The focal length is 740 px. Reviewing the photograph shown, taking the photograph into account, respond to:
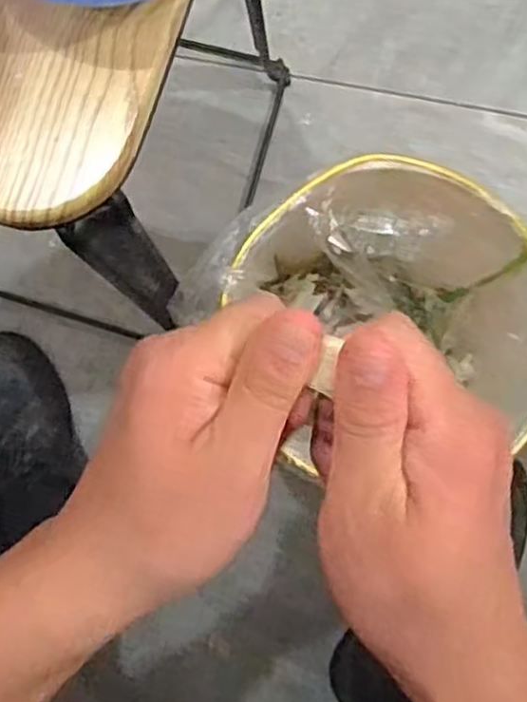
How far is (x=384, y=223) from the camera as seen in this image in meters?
0.549

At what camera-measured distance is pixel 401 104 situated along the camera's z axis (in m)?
0.830

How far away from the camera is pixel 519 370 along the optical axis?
1.905ft

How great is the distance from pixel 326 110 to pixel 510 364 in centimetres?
36.6

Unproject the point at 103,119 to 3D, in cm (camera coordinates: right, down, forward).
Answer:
(-8.2, -12.0, 36.3)

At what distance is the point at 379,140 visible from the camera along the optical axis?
82.4 centimetres

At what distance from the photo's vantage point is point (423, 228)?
0.549 m

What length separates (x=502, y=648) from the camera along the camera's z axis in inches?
10.44

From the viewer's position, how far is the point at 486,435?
257 millimetres

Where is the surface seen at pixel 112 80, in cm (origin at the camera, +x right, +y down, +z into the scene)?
(-7.8, -14.2, 36.3)

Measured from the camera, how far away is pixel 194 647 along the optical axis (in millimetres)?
806

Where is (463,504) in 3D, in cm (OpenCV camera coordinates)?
(5.9, 4.3, 25.1)

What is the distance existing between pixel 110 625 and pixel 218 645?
0.586 m

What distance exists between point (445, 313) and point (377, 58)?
312 mm

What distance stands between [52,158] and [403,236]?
279 mm

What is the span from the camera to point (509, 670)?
265mm

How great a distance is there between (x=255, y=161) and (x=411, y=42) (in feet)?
0.752
